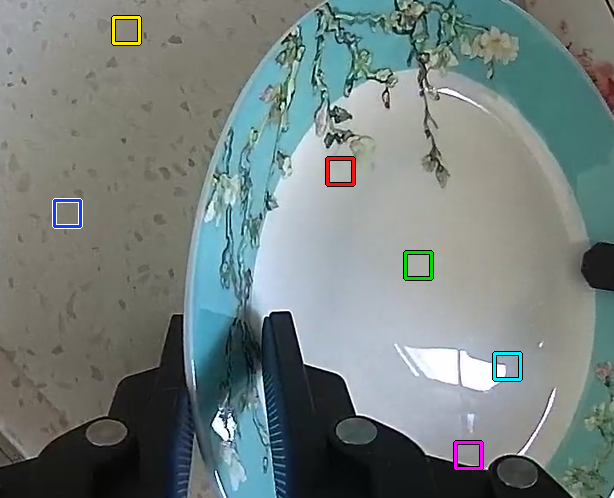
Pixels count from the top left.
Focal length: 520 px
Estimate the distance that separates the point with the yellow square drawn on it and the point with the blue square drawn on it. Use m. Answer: 0.06
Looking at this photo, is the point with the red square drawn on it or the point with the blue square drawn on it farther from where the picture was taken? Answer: point with the red square drawn on it
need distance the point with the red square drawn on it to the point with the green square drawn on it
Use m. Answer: 0.04
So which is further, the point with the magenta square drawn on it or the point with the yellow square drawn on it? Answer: point with the magenta square drawn on it
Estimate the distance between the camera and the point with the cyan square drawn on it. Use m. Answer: 0.19
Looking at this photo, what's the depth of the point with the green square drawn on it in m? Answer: 0.17
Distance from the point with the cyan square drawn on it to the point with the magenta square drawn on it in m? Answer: 0.04
